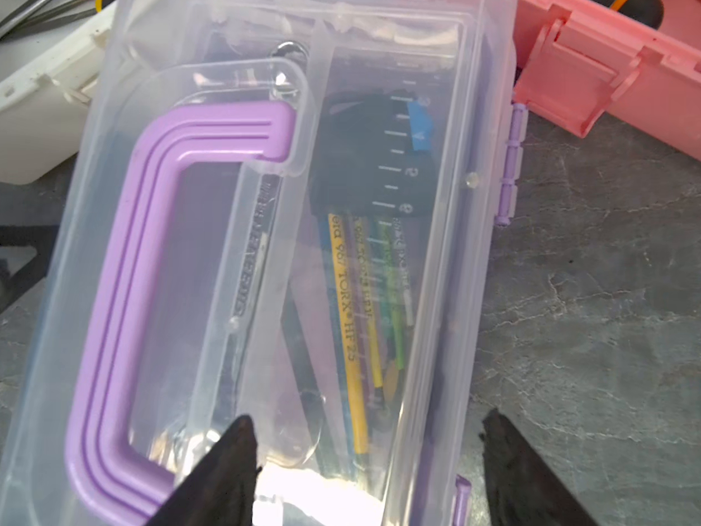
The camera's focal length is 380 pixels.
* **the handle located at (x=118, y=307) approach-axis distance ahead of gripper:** 3.3 cm
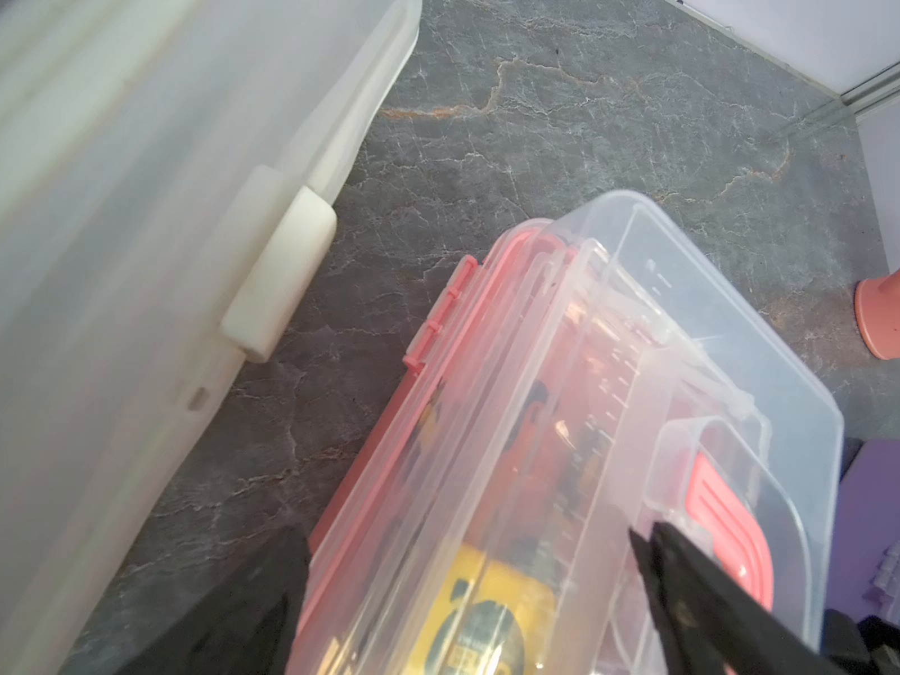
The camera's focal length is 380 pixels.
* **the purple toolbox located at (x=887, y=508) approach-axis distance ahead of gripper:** 15.7 cm
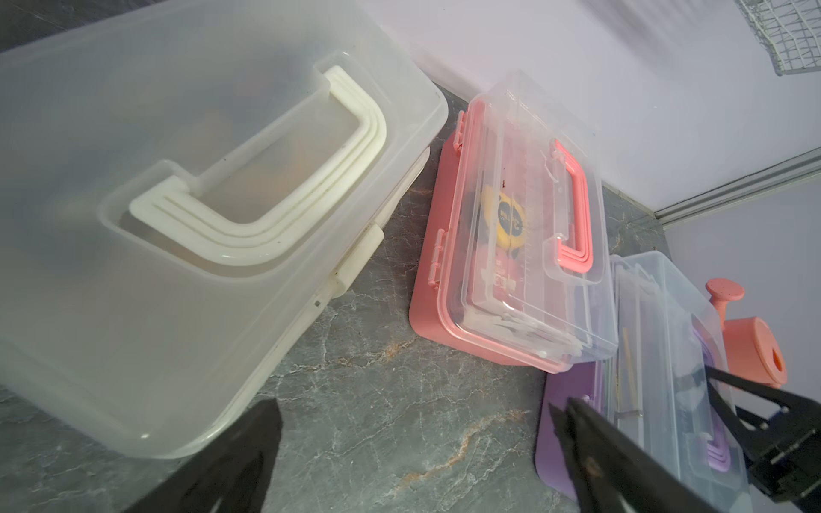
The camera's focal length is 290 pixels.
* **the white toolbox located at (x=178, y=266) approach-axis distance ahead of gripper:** 3.9 cm
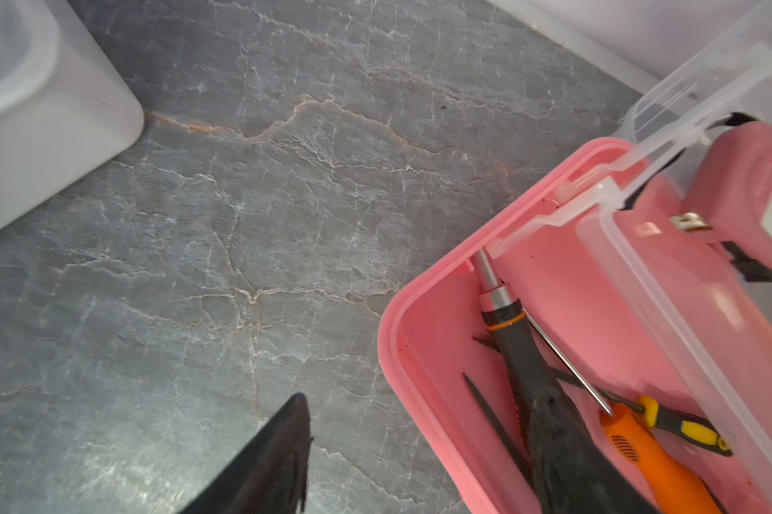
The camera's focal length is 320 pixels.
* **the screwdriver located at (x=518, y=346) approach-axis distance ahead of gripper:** 7.7 cm
